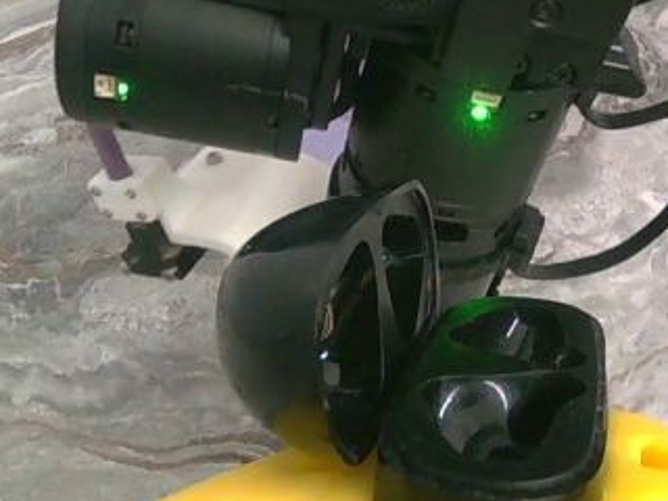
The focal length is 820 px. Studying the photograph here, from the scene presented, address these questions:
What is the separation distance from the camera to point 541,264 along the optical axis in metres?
0.414

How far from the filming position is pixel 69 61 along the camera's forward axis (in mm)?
197

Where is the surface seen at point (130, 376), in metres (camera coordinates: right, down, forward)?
(-0.082, 0.051, 0.365)

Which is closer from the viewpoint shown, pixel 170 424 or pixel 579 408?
pixel 579 408

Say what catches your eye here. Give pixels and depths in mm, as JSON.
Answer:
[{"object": "black charging case", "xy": [493, 437], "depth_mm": 76}]

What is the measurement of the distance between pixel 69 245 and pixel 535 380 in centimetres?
35.9

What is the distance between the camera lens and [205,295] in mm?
394

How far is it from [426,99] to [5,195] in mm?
293

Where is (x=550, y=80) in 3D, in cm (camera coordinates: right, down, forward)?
(4.8, -3.7, 17.4)

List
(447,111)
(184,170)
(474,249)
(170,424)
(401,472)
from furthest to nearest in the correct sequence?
(170,424)
(184,170)
(474,249)
(447,111)
(401,472)

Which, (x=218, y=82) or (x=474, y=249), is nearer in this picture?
(x=218, y=82)

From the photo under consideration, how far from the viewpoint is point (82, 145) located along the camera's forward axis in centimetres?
45.1

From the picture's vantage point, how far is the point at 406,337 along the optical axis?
0.087 m

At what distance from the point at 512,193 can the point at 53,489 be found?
21.5cm

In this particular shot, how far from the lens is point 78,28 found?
19.3 centimetres

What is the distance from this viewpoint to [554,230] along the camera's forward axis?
1.411 ft

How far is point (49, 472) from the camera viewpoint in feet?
1.108
